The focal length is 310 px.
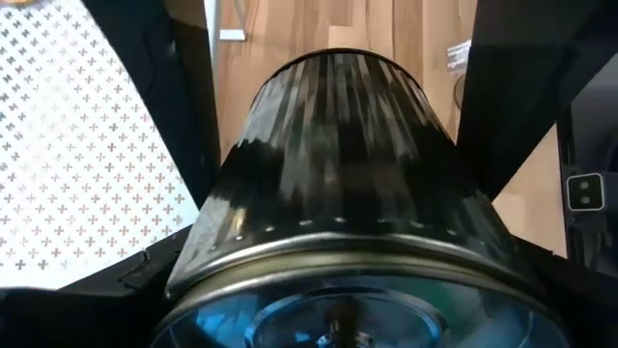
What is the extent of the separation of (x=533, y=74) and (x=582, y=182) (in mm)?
426

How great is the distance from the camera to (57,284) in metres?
0.220

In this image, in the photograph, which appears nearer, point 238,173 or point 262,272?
point 262,272

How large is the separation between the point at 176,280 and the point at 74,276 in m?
0.220

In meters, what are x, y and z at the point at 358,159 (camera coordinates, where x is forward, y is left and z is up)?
(0.075, -0.011, 0.004)

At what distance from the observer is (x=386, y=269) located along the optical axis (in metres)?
0.058

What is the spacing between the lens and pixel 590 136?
1.368 ft

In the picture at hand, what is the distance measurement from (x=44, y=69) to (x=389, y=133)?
306 mm

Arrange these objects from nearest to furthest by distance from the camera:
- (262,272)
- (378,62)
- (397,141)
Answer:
(262,272) < (397,141) < (378,62)

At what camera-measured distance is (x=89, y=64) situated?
257 millimetres

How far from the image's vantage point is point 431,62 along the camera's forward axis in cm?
43.3

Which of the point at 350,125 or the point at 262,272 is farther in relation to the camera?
the point at 350,125

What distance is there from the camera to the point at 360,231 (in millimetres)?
61

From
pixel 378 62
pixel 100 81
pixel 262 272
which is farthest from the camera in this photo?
pixel 100 81

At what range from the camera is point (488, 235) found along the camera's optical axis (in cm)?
6.9

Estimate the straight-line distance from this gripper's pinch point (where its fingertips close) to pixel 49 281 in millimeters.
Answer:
233

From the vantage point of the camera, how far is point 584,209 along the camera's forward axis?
388mm

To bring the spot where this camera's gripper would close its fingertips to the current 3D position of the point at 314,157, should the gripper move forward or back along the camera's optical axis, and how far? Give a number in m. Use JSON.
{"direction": "back", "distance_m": 0.032}

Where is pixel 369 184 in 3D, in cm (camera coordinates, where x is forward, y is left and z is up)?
(7.0, -1.3, -0.2)

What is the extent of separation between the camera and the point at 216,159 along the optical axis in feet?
0.290

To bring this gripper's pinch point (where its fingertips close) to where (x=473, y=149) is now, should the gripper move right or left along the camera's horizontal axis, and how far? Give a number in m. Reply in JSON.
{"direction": "right", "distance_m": 0.043}

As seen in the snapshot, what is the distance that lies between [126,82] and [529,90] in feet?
0.910

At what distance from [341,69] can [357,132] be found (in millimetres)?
33

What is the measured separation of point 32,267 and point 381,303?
27.1 centimetres

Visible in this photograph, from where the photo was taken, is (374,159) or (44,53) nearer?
(374,159)

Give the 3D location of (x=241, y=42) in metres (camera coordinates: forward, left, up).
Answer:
(0.433, 0.096, 0.187)

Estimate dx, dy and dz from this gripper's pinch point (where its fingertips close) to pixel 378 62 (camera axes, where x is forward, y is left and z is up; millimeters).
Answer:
(3, -14, 60)
